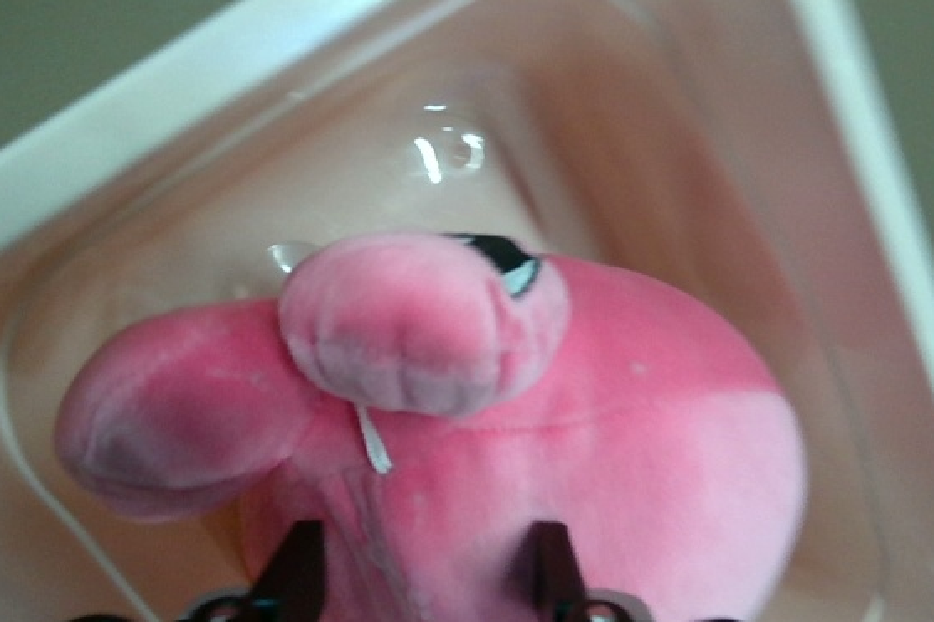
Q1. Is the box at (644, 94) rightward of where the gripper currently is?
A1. yep

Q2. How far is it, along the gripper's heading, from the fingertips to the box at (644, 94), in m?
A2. 0.069 metres

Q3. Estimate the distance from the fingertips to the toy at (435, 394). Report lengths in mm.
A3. 51 millimetres

